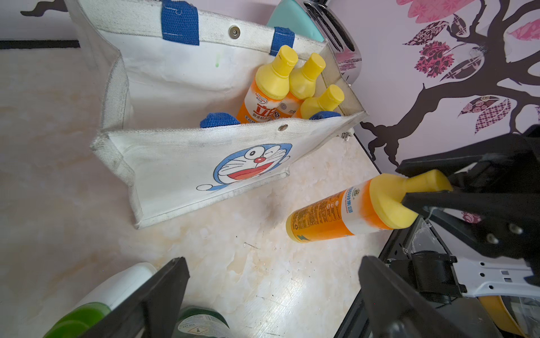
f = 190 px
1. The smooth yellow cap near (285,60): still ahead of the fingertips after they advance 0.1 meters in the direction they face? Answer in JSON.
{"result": true}
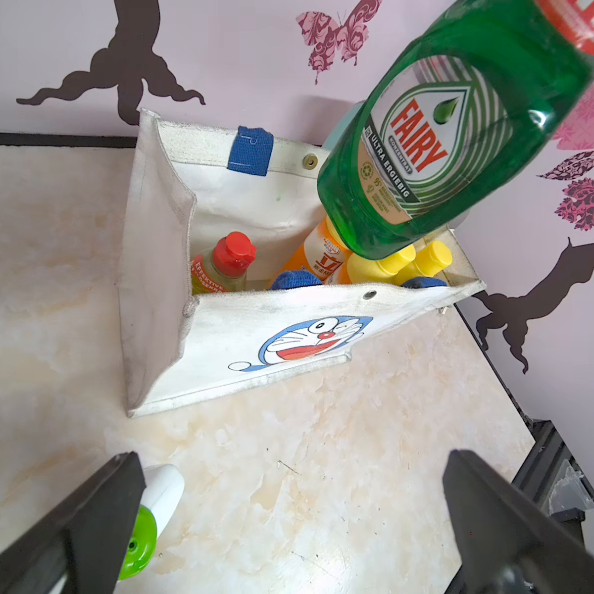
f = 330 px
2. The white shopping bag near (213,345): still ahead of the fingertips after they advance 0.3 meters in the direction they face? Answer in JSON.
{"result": false}
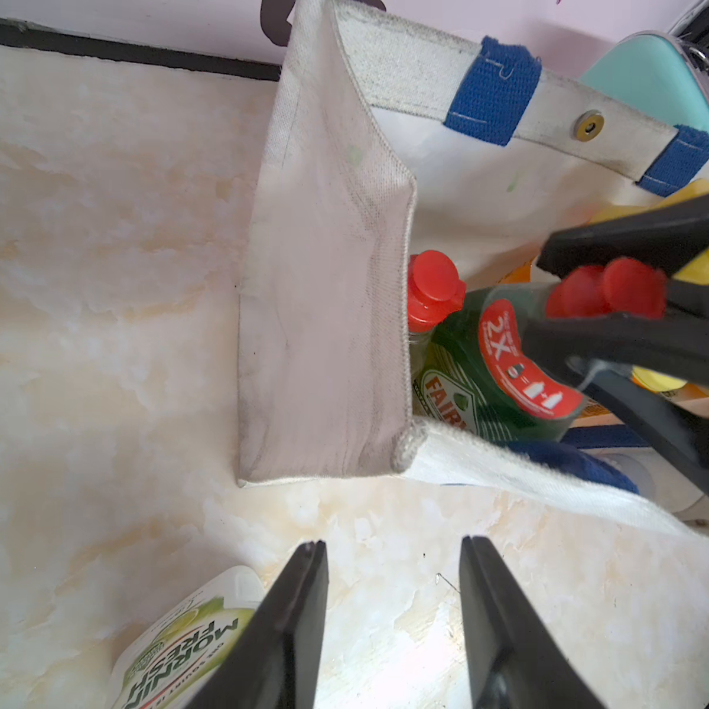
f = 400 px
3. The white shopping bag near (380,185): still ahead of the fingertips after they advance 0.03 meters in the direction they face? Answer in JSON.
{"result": true}
